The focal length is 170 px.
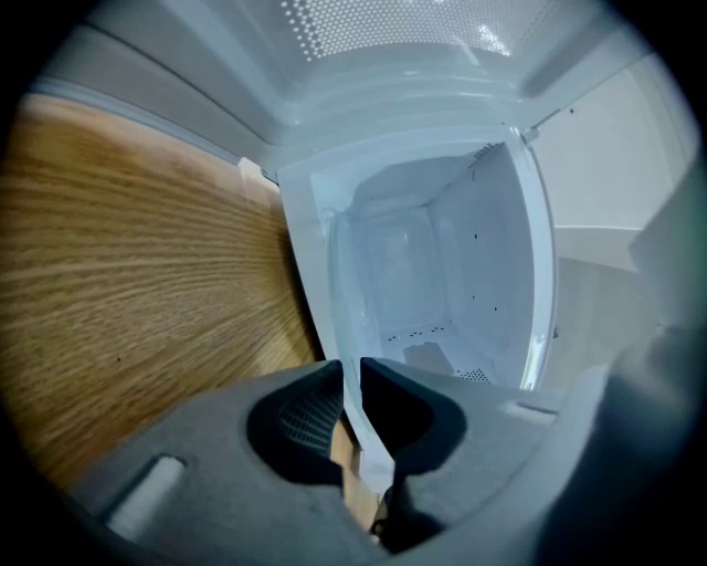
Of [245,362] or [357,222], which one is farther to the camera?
[357,222]

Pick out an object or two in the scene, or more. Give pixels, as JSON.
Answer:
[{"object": "turntable plate", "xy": [344, 299]}]

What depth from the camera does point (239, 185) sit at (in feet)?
0.322

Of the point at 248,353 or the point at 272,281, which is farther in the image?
the point at 272,281

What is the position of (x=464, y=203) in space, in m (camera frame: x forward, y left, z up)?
(0.202, -0.160, 0.109)

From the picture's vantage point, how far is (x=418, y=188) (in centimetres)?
23.7

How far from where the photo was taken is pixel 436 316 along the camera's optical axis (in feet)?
1.194

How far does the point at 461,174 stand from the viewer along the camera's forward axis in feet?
0.555

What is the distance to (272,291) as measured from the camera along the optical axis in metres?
0.122

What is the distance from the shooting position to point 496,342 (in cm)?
18.9

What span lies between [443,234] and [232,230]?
0.340 m

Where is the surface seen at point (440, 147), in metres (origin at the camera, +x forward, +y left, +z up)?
(0.109, -0.073, 0.111)

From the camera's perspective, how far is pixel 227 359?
0.226 feet

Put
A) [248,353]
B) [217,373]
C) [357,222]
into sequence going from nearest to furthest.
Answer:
[217,373] < [248,353] < [357,222]

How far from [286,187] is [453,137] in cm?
13.8

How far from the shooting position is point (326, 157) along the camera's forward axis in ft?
0.349

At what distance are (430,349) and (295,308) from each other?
0.891 feet
